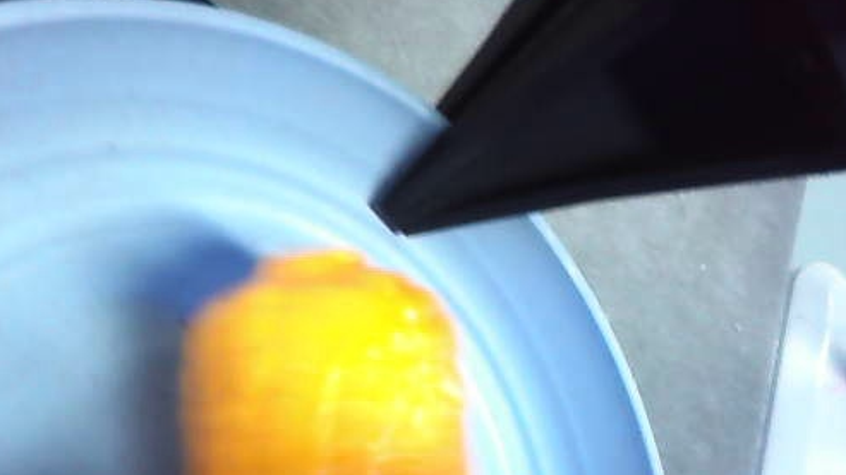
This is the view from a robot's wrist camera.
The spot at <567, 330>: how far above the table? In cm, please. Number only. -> 11
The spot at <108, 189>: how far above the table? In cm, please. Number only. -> 10
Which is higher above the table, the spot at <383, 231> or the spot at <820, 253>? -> spot at <383, 231>
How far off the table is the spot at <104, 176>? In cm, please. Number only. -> 10
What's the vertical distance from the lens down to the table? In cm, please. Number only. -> 23
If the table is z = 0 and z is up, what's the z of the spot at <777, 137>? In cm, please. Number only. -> 16
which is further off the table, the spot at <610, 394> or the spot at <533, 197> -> spot at <533, 197>
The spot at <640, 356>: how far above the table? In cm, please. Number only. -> 0
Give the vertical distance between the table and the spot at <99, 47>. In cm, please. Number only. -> 13
